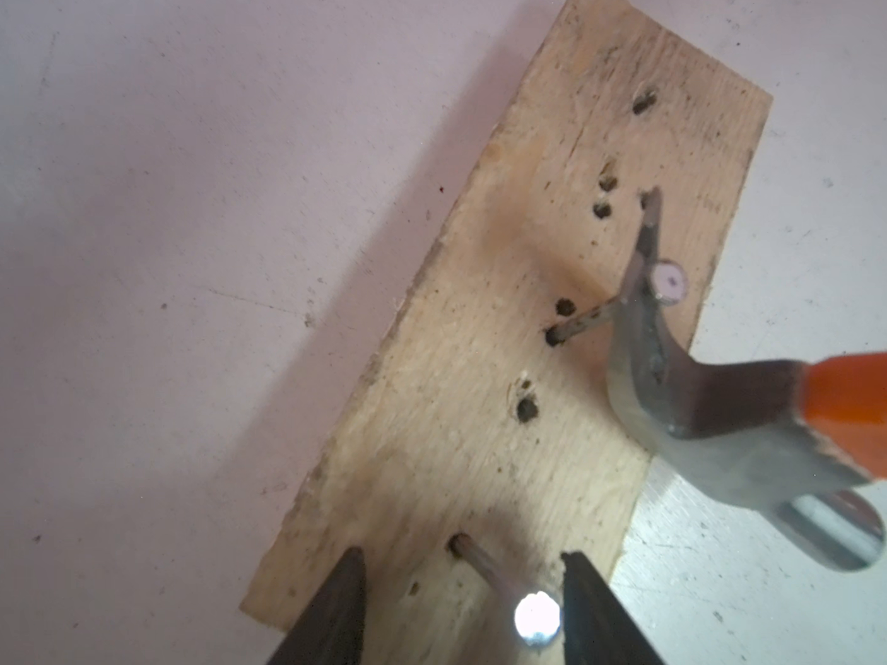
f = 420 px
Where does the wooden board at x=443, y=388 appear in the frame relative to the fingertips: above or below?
above
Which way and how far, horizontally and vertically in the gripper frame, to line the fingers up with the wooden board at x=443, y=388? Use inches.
left: 0.2 inches / up: 1.1 inches
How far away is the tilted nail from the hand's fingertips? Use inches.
2.6 inches
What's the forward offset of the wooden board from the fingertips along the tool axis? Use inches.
1.2 inches
